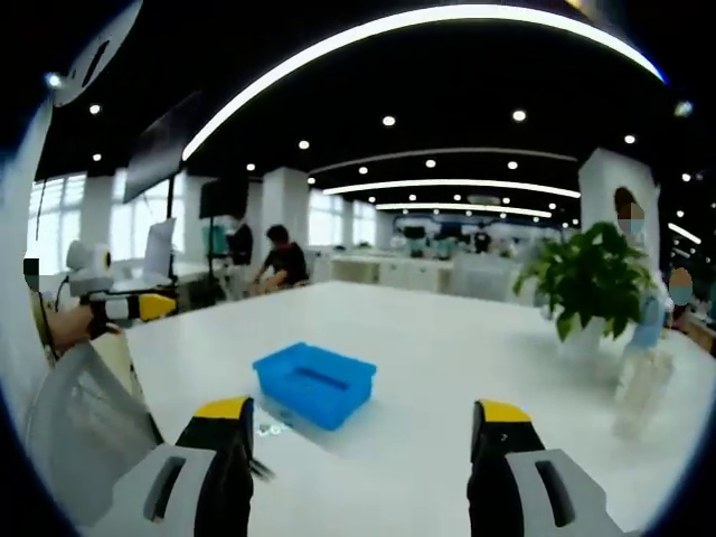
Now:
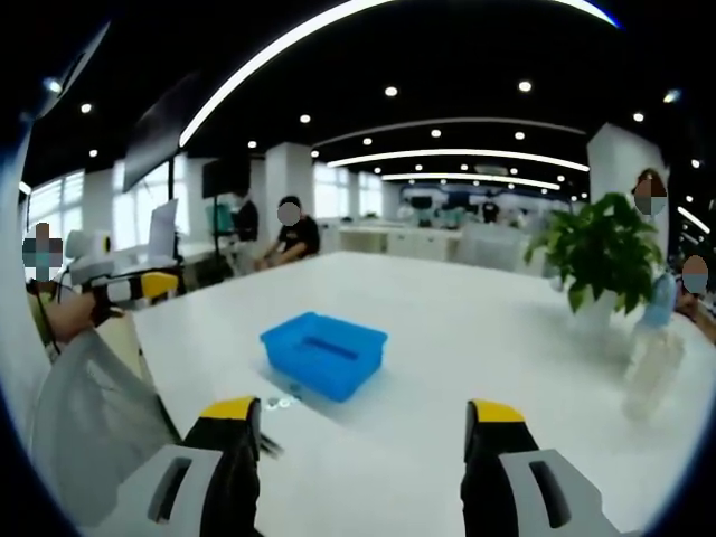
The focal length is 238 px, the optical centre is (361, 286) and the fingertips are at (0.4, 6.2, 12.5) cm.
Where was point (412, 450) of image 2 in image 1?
[402, 477]
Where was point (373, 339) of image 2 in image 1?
[362, 371]
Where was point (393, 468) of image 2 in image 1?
[383, 494]
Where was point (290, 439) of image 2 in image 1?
[281, 464]
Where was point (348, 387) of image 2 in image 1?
[339, 416]
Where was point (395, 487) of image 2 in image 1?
[386, 511]
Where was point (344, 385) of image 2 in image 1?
[334, 414]
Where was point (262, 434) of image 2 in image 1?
[253, 453]
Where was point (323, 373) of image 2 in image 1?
[314, 402]
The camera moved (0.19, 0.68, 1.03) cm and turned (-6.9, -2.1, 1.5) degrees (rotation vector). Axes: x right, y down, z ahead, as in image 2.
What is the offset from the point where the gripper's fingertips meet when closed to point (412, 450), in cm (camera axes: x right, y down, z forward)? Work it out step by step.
In image 1: (402, 477)
Lens distortion: too large to triangulate
Estimated depth: about 20.8 cm
Right of the camera: about 5.5 cm
Down from the camera: about 17.7 cm
From the fingertips = (right, down, depth) - fingertips = (5.5, 17.7, 20.8) - (0.4, 6.2, 12.5) = (5.1, 11.5, 8.3) cm
Is that point where the fingertips would close? no
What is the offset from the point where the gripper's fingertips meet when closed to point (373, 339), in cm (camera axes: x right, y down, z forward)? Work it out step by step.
In image 1: (362, 371)
Lens distortion: small
Without the rotation = (362, 371) rotated by (6.9, 2.1, -1.5) degrees = (372, 340)
Disparity in x = 372 - 373 = -1 px, too small to triangulate
Estimated depth: about 36.7 cm
Right of the camera: about 1.9 cm
Down from the camera: about 8.4 cm
From the fingertips = (right, down, depth) - fingertips = (1.9, 8.4, 36.7) - (0.4, 6.2, 12.5) = (1.5, 2.2, 24.2) cm
Is that point where the fingertips would close? no
